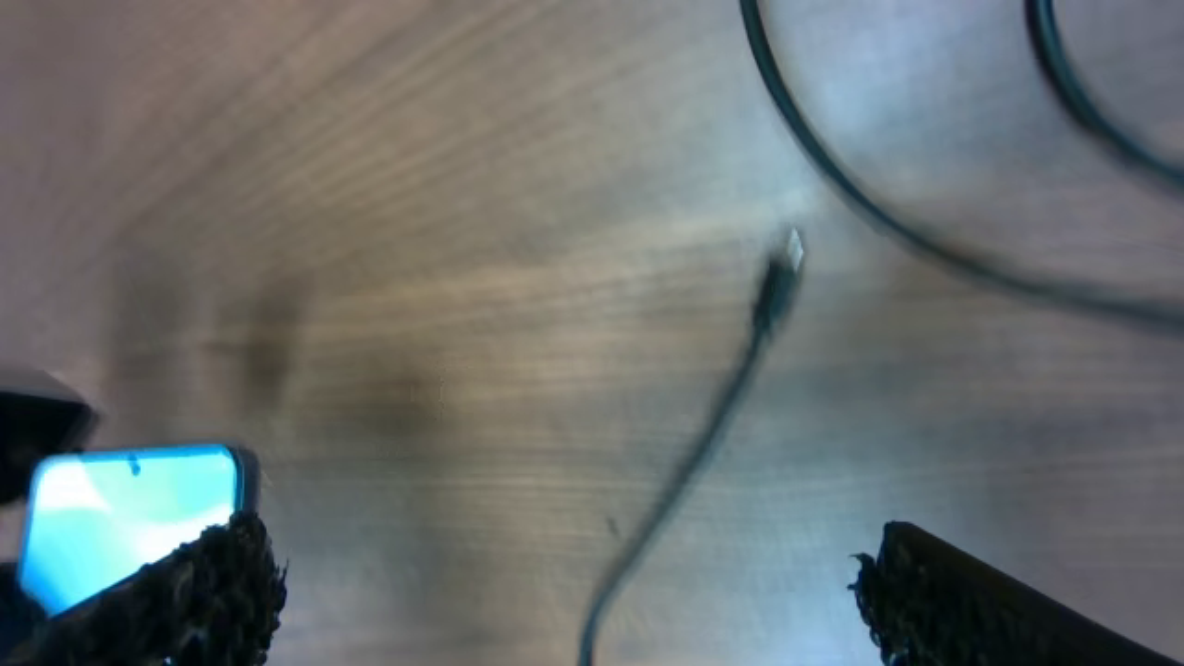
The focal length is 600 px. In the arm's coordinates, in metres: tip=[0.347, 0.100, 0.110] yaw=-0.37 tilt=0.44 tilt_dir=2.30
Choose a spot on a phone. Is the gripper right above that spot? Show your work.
Phone: pixel (130, 509)
Going straight down, the gripper lands at: (725, 361)
Offset right in the picture ≈ -0.144 m
Offset up in the picture ≈ -0.033 m
Picture right, in the arm's axes = (cos(yaw), sin(yaw)) = (cos(-0.37), sin(-0.37)) = (0.932, -0.362)
Picture up, in the arm's axes = (-sin(yaw), cos(yaw)) = (0.362, 0.932)
Move = offset right · picture right + offset up · picture up = -0.144 · (0.932, -0.362) + (-0.033) · (0.362, 0.932) = (-0.146, 0.021) m
Target = tip + move = (0.347, 0.100) + (-0.146, 0.021) = (0.201, 0.121) m
Distance to move = √((-0.146)² + 0.021²) = 0.148 m
Lined up (within 0.02 m)? 0.148 ≥ 0.02, so no
